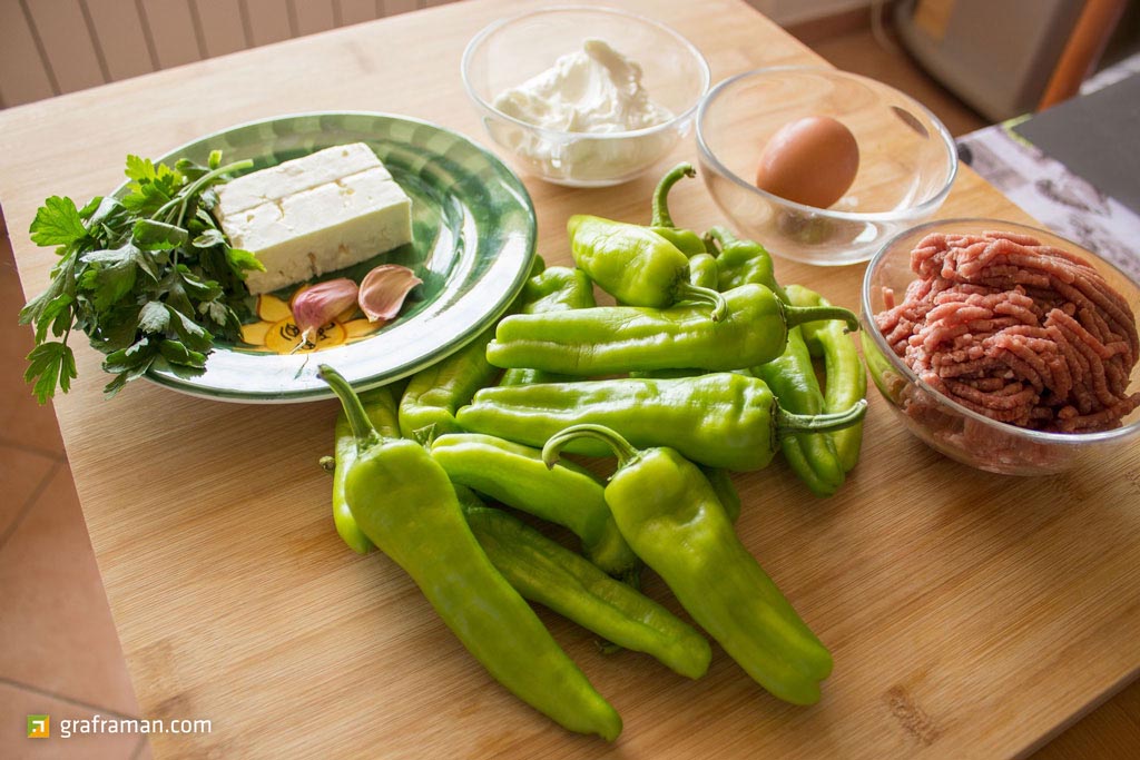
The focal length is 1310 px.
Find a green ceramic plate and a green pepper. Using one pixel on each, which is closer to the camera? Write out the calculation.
Green ceramic plate: at (441, 253), depth ≈ 71.8 cm
Green pepper: at (652, 417), depth ≈ 58.4 cm
Compare the depths: 58.4 < 71.8
Answer: green pepper
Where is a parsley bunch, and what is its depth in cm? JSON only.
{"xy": [138, 276], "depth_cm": 62.0}
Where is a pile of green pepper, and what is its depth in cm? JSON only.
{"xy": [631, 406], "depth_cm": 58.9}
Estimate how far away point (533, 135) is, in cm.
74.0
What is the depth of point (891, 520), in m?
0.606
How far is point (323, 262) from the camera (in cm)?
70.3
